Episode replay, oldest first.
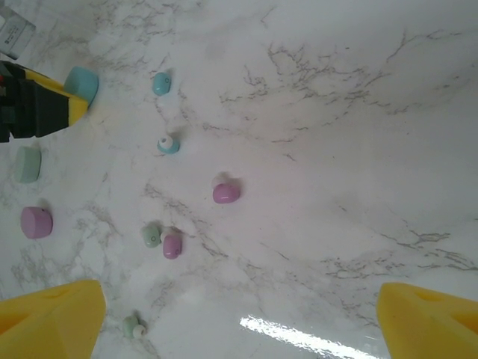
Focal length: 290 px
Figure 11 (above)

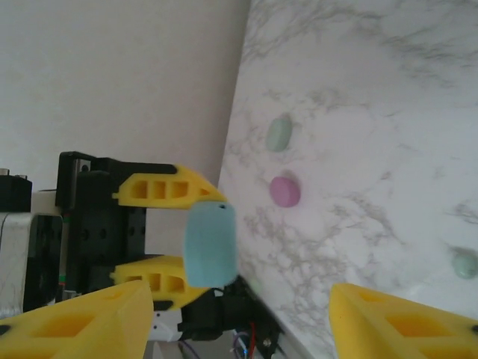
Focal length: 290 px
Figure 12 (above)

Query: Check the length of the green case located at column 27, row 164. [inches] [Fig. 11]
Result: It comes to about 2.3 inches.
